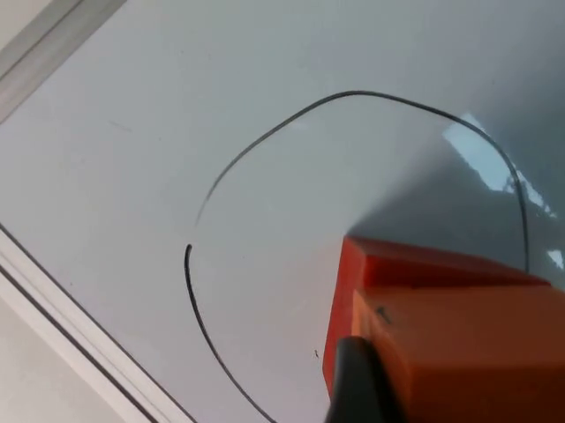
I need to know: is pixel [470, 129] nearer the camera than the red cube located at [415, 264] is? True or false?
false
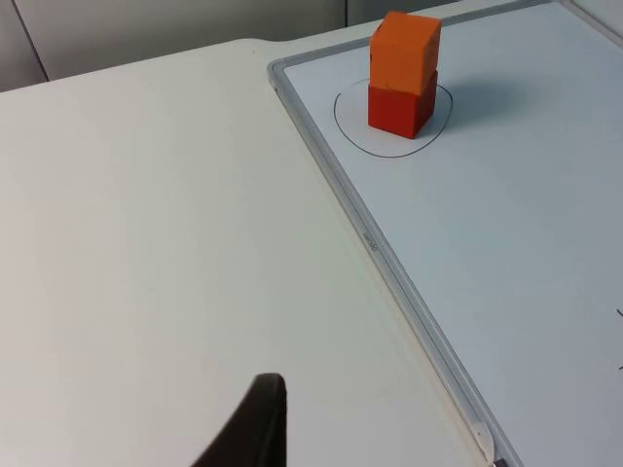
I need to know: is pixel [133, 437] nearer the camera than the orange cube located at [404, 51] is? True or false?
true
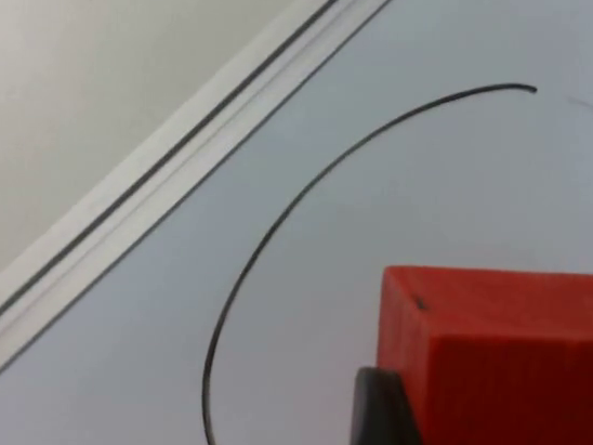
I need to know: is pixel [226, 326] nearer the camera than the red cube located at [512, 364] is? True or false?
false
